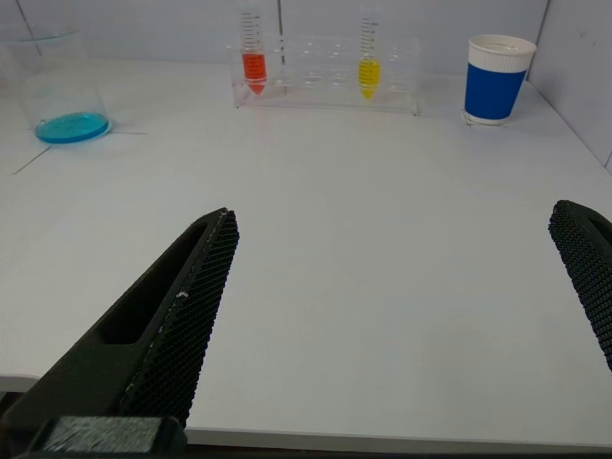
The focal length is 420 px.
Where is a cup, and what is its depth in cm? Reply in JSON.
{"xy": [502, 53], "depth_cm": 45.5}
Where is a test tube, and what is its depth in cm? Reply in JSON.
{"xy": [258, 58], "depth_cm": 51.5}
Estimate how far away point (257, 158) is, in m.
0.429
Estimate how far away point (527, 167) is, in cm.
43.8
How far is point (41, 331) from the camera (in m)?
0.251
